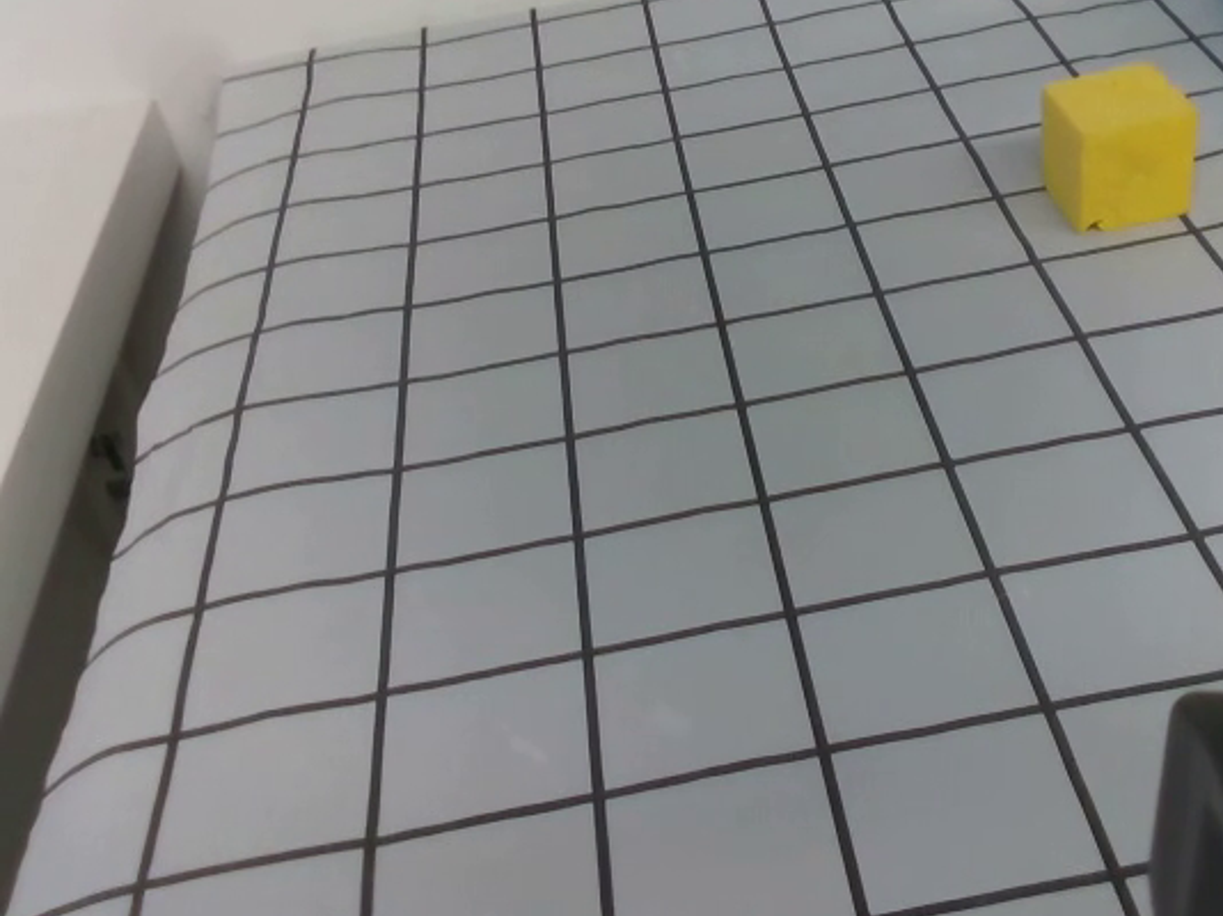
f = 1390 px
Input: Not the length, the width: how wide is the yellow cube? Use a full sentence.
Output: A grasp on the yellow cube requires a jaw opening of about 1.9 inches.
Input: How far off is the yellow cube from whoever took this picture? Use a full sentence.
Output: The yellow cube lies at roughly 16.4 inches from the camera.
